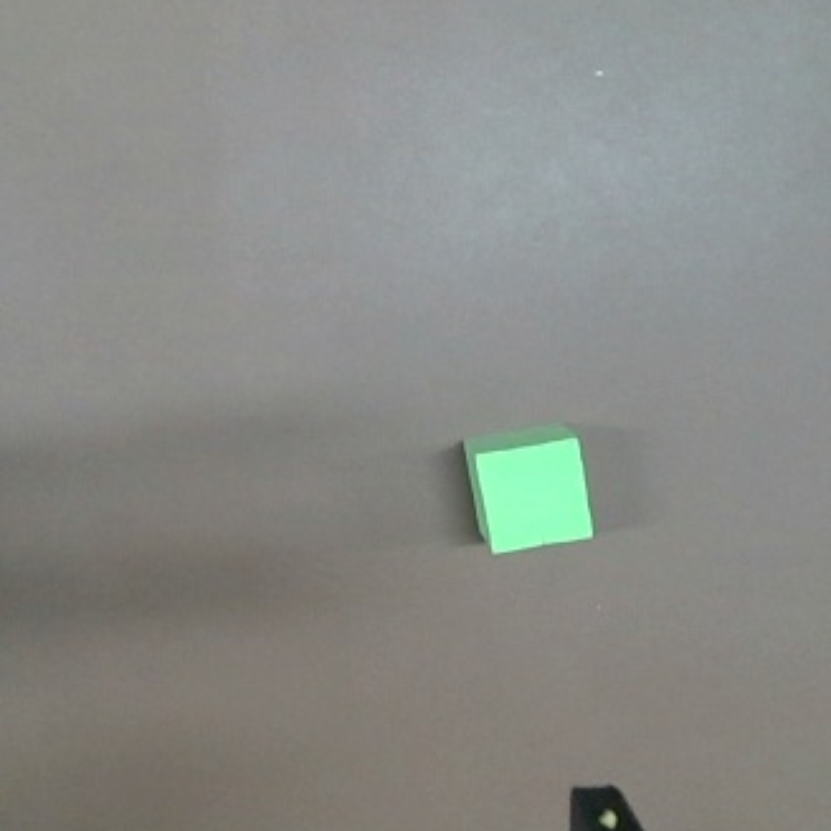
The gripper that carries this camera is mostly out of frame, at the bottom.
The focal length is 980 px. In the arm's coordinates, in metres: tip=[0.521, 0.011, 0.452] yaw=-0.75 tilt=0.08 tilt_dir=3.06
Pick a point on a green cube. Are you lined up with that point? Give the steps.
Green cube: at (528, 477)
Spot straight below the gripper: (374, 418)
Error right in the image ~ 0.088 m
Error up in the image ~ -0.027 m
Image right, in the arm's axes = (cos(yaw), sin(yaw)) = (cos(-0.75), sin(-0.75)) = (0.732, -0.682)
Image up, in the arm's axes = (-sin(yaw), cos(yaw)) = (0.682, 0.732)
Move = error right * image right + error up * image up = 0.088 * (0.732, -0.682) + (-0.027) * (0.682, 0.732) = (0.046, -0.080) m
New position = tip + move = (0.521, 0.011) + (0.046, -0.080) = (0.567, -0.069) m
Distance to move = sqrt(0.046**2 + (-0.080)**2) = 0.092 m
Lined up (within 0.02 m)? 0.092 >= 0.02, so no
